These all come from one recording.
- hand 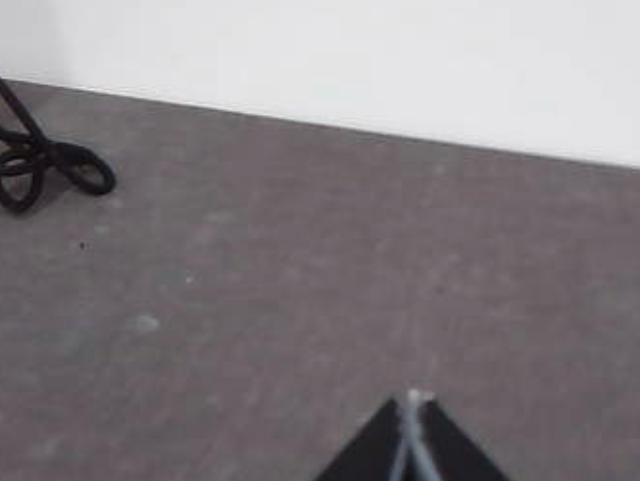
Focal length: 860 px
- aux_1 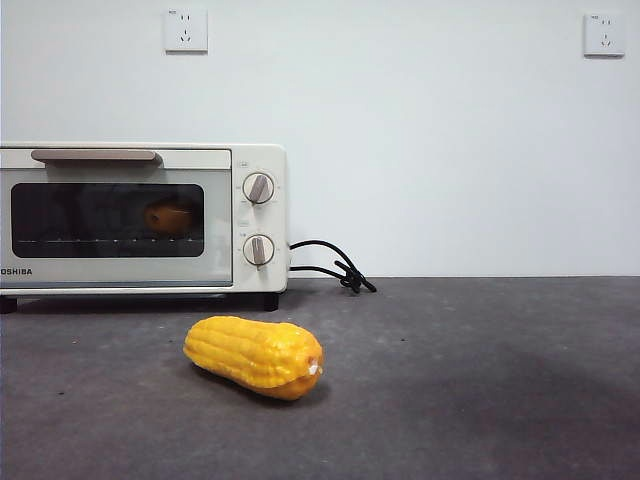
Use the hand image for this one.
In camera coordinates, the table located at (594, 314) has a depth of 0.550 meters.
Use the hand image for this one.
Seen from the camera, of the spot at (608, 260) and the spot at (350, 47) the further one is the spot at (350, 47).
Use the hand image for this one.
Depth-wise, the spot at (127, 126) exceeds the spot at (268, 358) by 0.293 meters.
